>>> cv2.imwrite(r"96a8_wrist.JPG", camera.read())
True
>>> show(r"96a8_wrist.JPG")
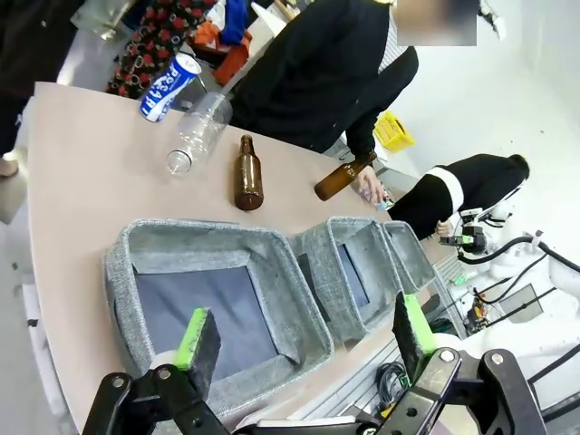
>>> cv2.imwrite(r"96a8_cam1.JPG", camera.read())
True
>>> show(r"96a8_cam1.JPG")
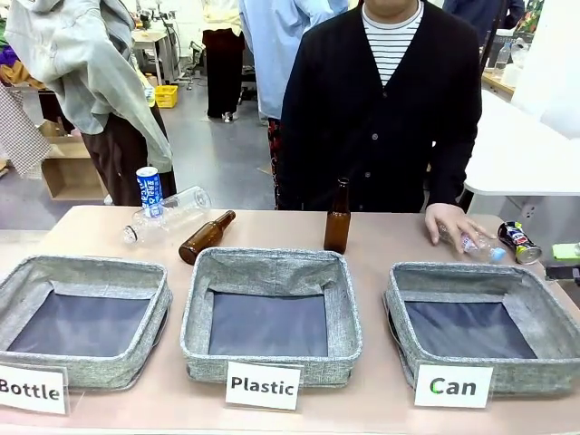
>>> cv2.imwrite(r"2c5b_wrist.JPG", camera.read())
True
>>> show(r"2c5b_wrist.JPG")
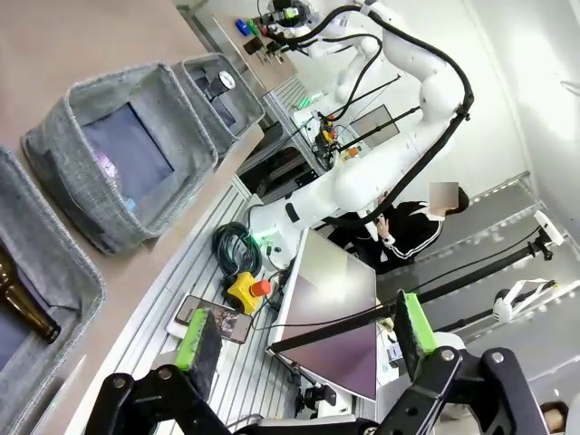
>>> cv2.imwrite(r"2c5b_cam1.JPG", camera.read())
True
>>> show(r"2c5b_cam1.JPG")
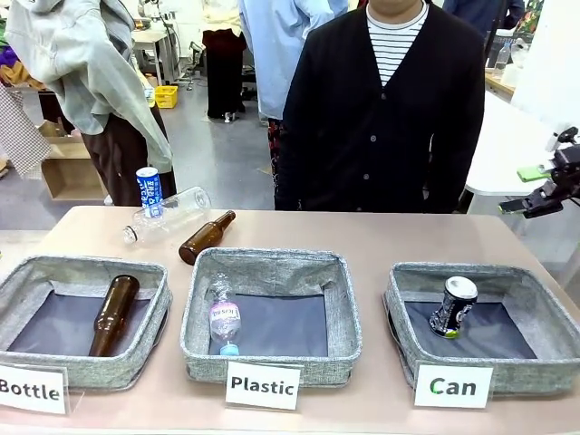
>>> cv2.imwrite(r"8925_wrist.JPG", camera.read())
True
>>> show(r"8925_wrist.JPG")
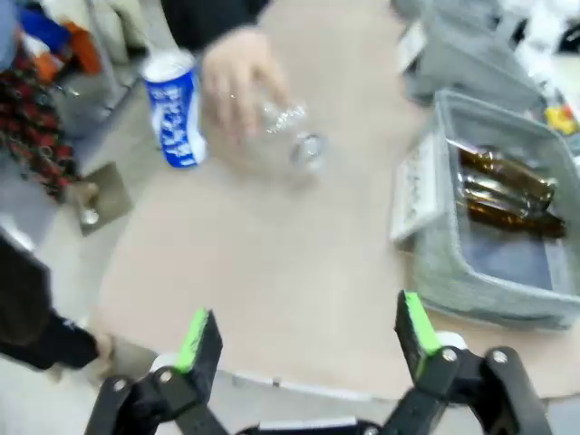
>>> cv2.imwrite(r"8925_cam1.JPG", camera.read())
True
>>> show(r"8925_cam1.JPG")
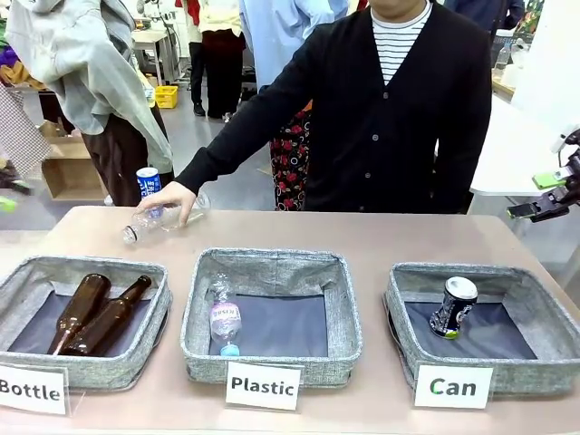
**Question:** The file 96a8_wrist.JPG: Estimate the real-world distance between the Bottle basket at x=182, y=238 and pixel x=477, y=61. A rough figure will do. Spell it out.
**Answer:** Three hundred thirty-nine centimetres.

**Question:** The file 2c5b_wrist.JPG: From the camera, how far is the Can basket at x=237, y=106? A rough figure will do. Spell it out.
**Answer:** Ninety centimetres.

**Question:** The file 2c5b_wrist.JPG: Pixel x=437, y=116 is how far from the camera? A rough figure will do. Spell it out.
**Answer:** Sixty-eight centimetres.

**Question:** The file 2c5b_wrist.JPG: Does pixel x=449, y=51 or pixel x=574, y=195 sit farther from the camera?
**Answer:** Pixel x=449, y=51.

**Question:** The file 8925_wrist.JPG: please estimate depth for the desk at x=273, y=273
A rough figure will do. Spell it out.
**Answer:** Thirty-one centimetres.

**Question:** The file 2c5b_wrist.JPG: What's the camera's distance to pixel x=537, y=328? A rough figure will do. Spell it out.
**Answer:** Two hundred seven centimetres.

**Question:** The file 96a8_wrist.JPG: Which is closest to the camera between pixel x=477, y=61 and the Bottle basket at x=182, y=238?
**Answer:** The Bottle basket at x=182, y=238.

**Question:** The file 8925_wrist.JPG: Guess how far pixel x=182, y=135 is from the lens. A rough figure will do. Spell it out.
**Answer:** Thirty-four centimetres.

